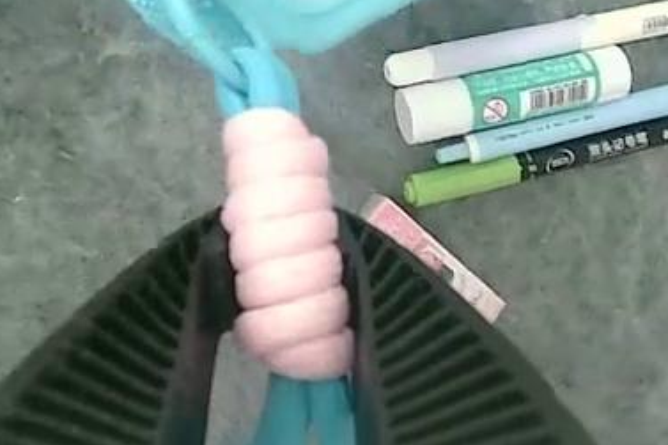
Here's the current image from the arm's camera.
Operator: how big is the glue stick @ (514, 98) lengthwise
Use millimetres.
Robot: 85
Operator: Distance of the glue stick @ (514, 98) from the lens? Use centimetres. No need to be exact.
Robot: 27
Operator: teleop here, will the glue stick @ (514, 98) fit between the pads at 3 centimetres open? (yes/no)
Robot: yes
